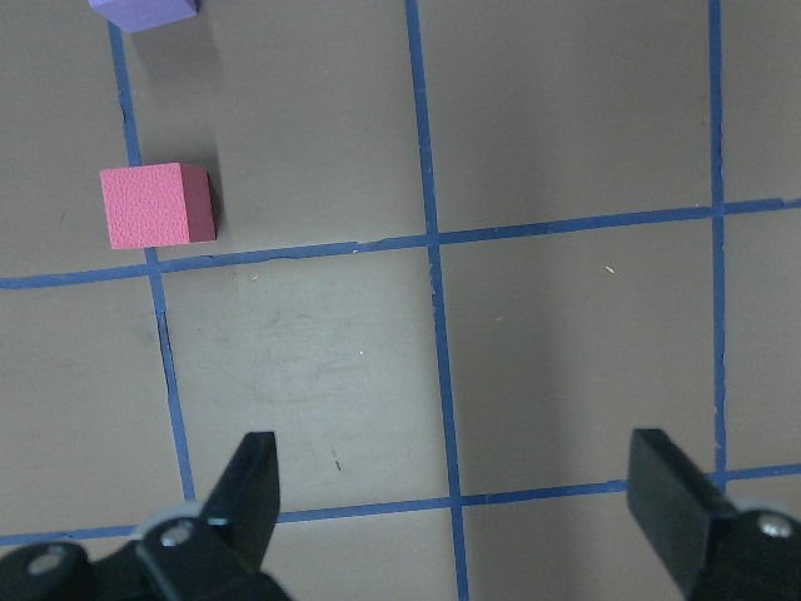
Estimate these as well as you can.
Give me the in-plane correction for aiming the gripper at the pinkish-red block. I need it in mm. A rough figure will do. Answer: You'd go 205 mm to the left and 51 mm up.
distance camera the pinkish-red block
I need it in mm. A rough figure will do. Answer: The camera is 432 mm from the pinkish-red block.
